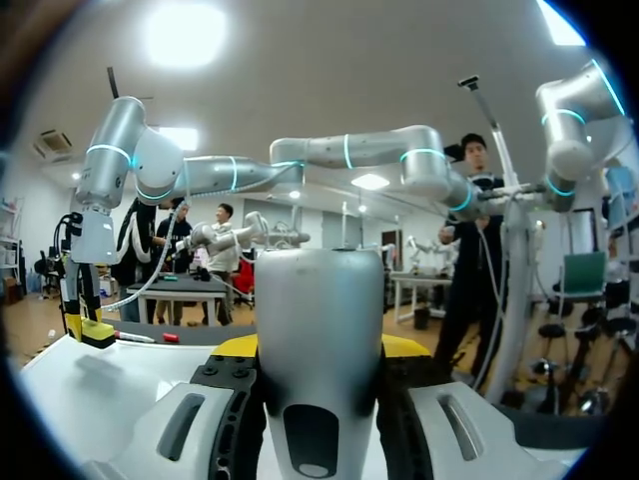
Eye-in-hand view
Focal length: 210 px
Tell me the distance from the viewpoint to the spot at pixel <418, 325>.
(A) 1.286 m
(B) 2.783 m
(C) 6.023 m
B
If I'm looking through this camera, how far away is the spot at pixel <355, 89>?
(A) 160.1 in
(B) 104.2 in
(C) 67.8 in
C
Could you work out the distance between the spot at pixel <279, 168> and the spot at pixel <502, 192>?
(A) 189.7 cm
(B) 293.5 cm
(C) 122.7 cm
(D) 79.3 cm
D
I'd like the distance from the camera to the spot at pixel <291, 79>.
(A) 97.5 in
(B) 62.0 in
B
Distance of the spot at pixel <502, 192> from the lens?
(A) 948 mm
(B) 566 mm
B
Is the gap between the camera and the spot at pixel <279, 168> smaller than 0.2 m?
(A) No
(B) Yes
A
